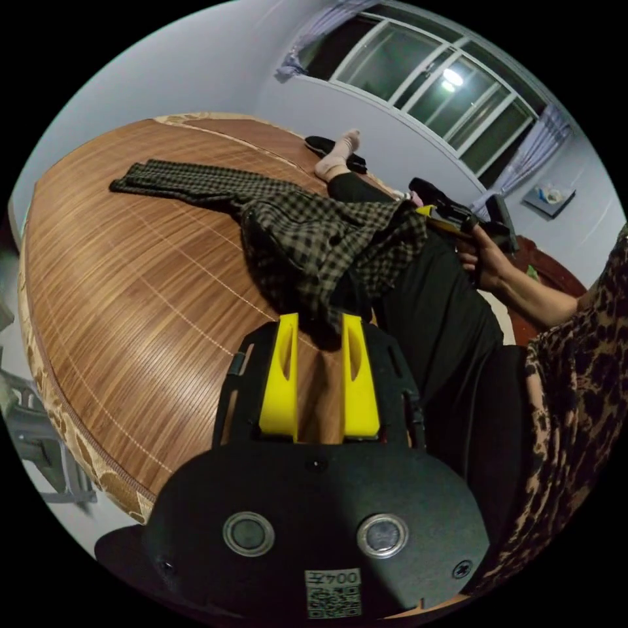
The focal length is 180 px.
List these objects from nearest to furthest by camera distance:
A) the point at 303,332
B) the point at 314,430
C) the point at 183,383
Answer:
the point at 183,383 → the point at 314,430 → the point at 303,332

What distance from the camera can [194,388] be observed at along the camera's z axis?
0.181 metres

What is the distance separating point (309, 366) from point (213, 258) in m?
0.238

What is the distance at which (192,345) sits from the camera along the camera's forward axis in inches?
7.99

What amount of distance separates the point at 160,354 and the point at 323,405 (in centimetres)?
22.8

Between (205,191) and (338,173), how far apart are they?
527 mm

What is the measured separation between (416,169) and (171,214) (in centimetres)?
244.6

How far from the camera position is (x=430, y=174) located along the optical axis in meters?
1.507

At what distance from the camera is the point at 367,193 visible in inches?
19.85

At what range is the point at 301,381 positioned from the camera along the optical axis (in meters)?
0.249

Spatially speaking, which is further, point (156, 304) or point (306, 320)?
point (306, 320)

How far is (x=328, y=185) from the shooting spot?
61.9 cm

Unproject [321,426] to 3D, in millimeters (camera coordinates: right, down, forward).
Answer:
(5, 149, 231)

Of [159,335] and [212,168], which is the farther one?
[212,168]

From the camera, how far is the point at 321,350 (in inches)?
11.32

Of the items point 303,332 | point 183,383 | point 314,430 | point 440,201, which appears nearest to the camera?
point 183,383

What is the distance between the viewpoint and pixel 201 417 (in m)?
0.170

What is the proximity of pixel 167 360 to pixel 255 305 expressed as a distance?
0.148m

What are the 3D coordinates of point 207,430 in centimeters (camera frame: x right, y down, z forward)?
(-12.6, 12.7, 16.6)

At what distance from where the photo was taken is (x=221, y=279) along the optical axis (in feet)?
0.868

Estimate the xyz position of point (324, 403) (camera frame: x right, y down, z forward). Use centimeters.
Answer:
(1.0, 12.1, 24.9)

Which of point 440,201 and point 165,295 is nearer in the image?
point 165,295

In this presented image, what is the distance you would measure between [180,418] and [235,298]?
7.12 inches
